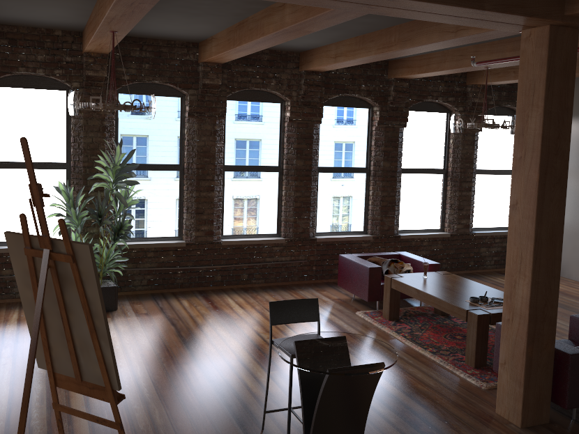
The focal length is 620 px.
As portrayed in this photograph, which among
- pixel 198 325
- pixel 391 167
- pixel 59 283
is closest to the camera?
pixel 59 283

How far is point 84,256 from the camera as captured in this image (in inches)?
137

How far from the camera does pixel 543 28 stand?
14.7 feet

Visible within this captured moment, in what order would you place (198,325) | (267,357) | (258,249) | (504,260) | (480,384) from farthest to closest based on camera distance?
1. (504,260)
2. (258,249)
3. (198,325)
4. (267,357)
5. (480,384)

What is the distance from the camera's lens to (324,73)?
893cm

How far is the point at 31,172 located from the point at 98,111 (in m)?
2.26

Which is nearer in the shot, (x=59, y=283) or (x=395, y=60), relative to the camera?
(x=59, y=283)

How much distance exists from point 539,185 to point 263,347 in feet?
10.7

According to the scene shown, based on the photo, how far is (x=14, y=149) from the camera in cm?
777

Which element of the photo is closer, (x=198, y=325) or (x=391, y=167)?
(x=198, y=325)

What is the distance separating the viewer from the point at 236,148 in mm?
8834

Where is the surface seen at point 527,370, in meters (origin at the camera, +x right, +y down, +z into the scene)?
(1.83, 1.19, 4.78)

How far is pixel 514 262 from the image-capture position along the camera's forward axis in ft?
15.9

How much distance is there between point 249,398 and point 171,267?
143 inches

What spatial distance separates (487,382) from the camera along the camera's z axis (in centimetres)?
567

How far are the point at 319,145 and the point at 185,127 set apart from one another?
2.08m

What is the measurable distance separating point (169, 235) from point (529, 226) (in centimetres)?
527

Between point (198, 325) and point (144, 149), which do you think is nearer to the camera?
point (198, 325)

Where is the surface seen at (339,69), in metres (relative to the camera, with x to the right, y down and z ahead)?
(0.73, -2.18, 9.00)

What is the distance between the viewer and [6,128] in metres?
7.70

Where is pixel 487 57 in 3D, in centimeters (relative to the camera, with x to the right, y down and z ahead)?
(235, -190, 722)

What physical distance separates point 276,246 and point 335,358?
546 cm

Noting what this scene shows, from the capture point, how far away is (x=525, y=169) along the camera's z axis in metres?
4.69
